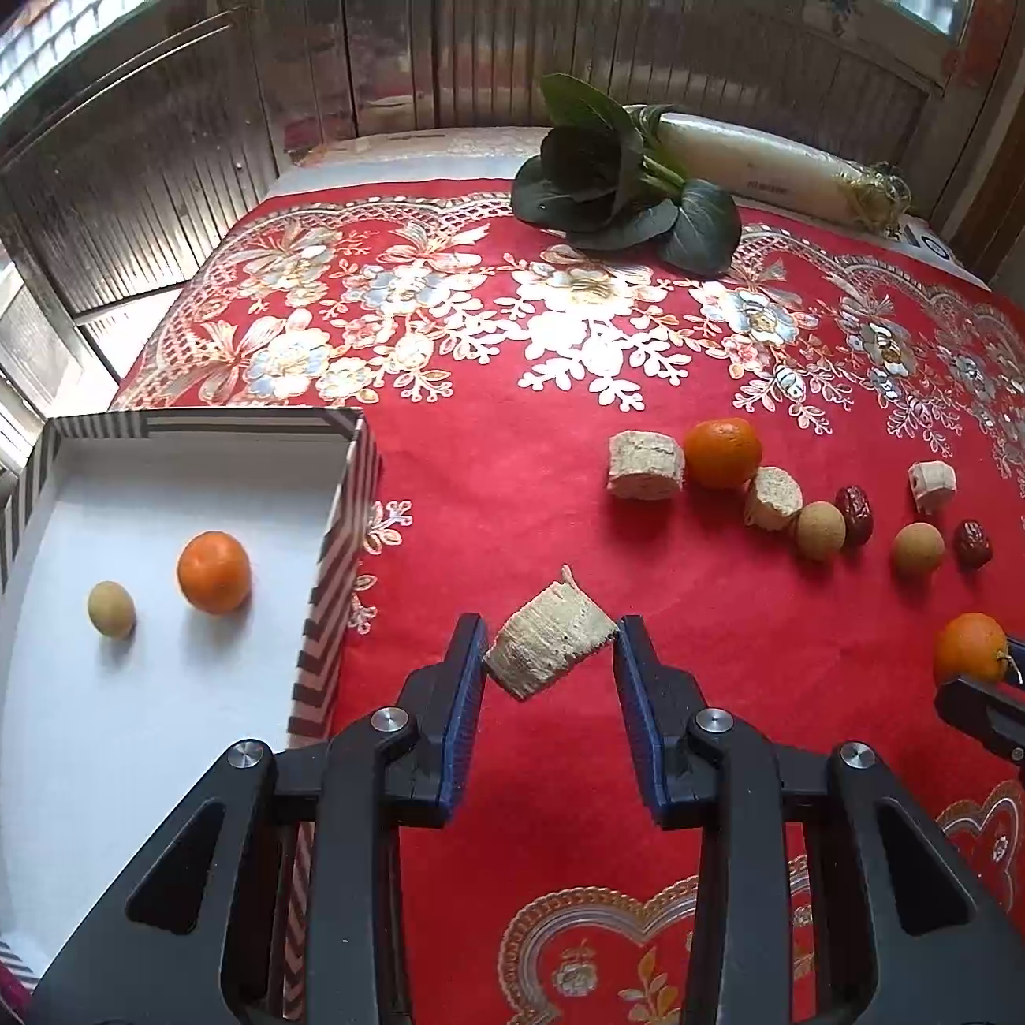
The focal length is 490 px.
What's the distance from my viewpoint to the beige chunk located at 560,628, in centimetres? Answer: Around 10.3 centimetres.
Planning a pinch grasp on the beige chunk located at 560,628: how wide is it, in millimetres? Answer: Approximately 17 millimetres.
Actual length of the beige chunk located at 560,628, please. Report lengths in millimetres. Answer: My estimate is 28 millimetres.
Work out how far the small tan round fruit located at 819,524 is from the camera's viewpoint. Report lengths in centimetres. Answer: Close to 18.0 centimetres.
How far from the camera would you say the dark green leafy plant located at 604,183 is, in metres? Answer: Roughly 0.269 metres.
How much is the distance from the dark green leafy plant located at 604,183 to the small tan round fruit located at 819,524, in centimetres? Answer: Around 25.5 centimetres, point to point.
